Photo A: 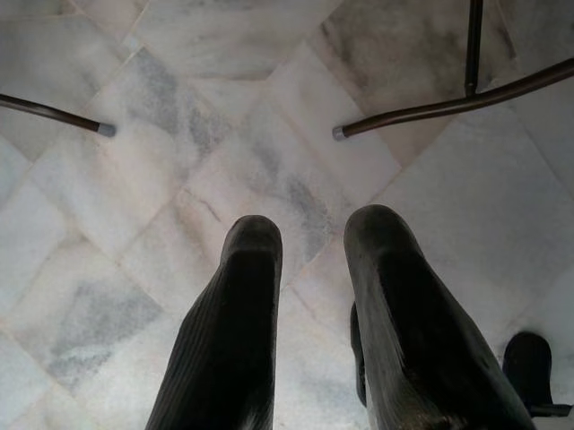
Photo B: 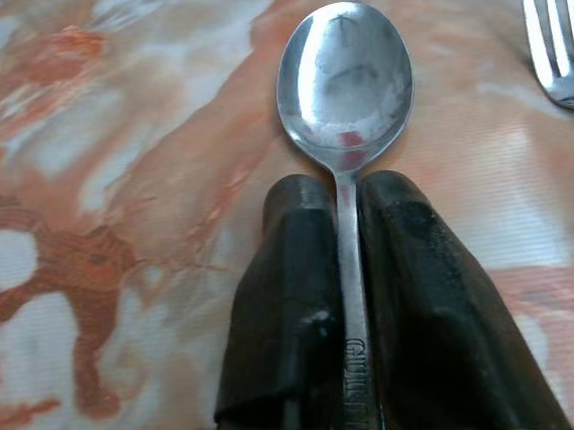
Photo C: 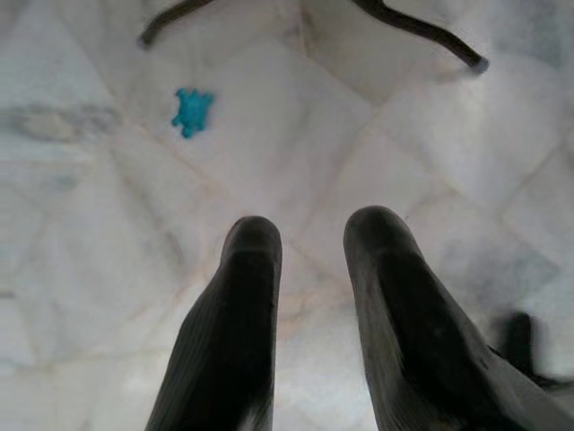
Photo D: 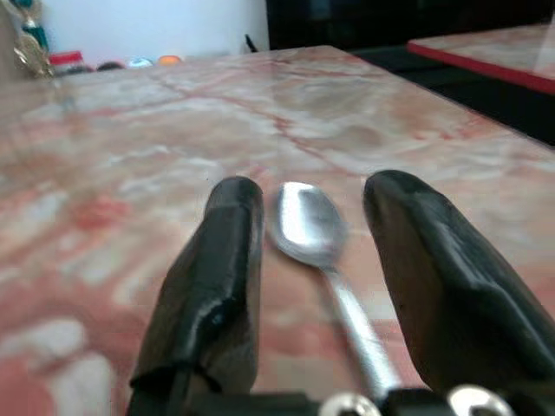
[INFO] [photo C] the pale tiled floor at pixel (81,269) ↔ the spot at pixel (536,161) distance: 88.3 centimetres
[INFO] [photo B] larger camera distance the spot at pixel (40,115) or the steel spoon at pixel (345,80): the spot at pixel (40,115)
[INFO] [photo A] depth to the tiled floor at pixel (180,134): 74.0 centimetres
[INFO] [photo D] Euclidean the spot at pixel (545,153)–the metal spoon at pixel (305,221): 22.0 centimetres
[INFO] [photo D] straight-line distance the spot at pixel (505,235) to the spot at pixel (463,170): 8.1 centimetres
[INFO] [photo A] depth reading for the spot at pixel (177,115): 74.4 centimetres
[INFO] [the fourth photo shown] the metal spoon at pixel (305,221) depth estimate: 19.4 centimetres
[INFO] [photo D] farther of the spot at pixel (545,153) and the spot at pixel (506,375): the spot at pixel (545,153)
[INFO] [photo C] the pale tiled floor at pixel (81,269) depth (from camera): 73.0 centimetres
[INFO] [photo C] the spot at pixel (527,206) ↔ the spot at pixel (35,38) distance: 107.2 centimetres
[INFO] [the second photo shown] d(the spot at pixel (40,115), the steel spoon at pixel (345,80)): 12.3 centimetres
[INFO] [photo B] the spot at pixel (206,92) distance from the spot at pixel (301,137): 4.6 centimetres
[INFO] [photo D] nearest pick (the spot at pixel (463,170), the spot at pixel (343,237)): the spot at pixel (343,237)
